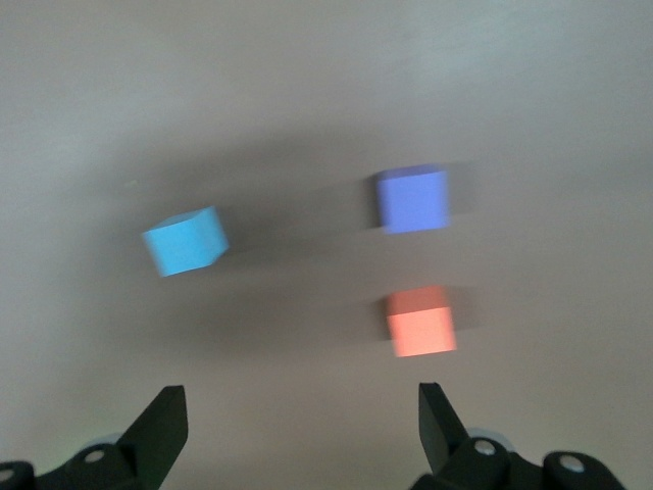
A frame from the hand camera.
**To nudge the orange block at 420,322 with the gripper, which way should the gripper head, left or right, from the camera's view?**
Right

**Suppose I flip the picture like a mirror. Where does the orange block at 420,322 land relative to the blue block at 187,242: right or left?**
Left

